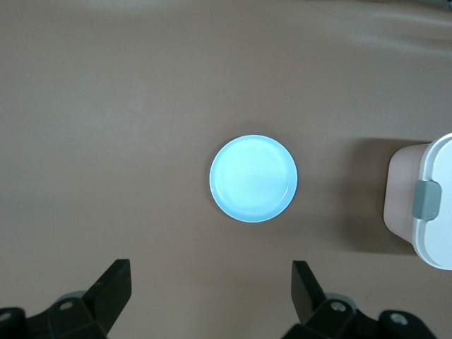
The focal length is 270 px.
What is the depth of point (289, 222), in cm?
60.8
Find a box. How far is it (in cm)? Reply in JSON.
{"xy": [424, 212], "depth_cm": 45.3}
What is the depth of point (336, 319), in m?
0.098
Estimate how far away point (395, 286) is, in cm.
62.8
